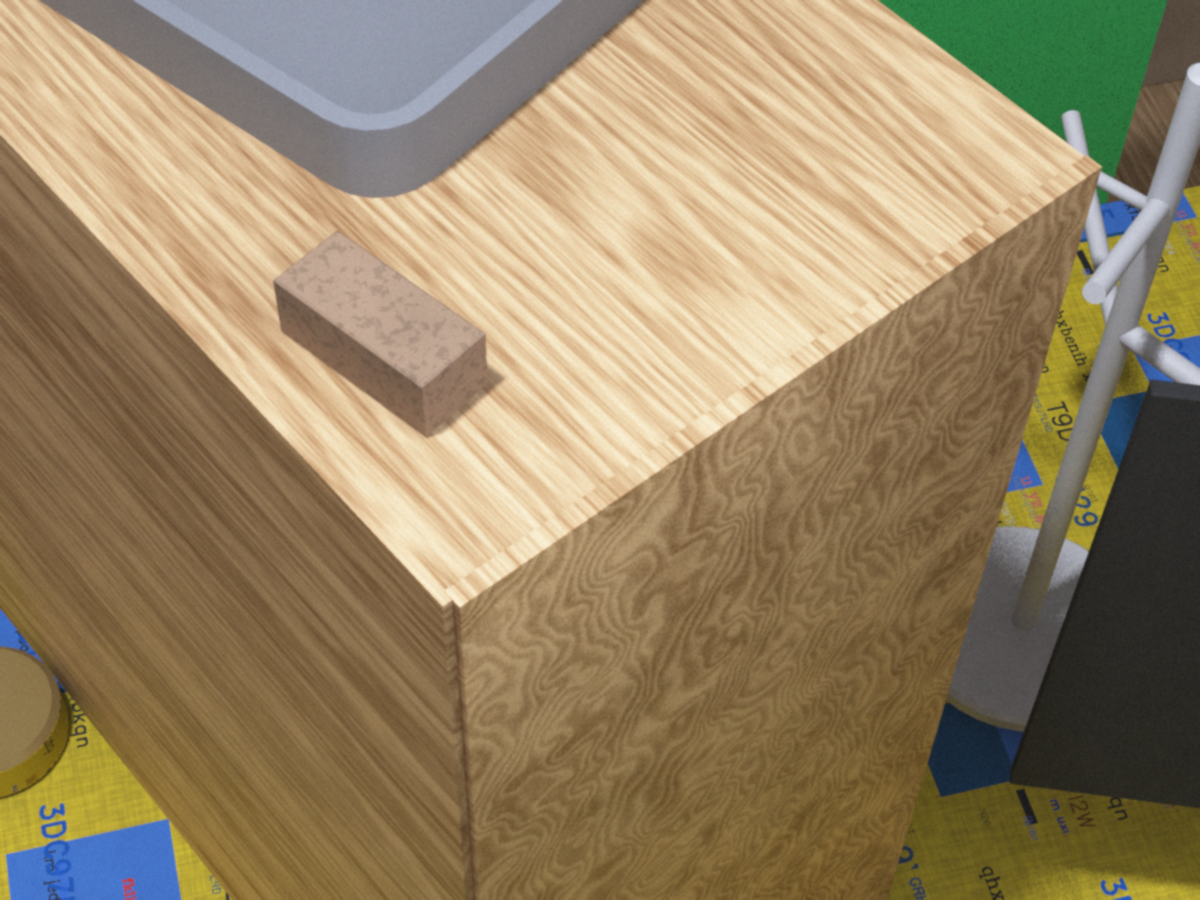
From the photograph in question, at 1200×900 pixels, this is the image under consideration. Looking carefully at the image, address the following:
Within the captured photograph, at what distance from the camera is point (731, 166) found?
0.729 metres

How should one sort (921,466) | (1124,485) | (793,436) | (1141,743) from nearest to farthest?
(793,436) → (921,466) → (1124,485) → (1141,743)

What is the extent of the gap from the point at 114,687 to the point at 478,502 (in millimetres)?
550

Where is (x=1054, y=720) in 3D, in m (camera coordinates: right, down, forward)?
(0.220, 0.131, 1.044)

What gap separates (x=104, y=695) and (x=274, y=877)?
176 millimetres

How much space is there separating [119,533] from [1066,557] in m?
0.640

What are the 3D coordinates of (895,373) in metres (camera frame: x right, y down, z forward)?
(0.100, -0.026, 0.727)

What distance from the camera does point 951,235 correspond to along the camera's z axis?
0.713 metres

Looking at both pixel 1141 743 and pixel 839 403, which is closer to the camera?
pixel 839 403

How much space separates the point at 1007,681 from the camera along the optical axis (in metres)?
1.277

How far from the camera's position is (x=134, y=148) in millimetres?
730

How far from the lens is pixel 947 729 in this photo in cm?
127.3

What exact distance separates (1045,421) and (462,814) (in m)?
0.770

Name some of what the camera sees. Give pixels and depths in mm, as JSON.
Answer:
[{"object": "box", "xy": [381, 332], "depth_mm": 650}]

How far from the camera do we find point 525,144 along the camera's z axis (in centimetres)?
73.4

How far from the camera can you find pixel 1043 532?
1.221 m

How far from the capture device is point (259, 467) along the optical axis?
2.290ft

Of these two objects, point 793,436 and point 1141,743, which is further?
point 1141,743
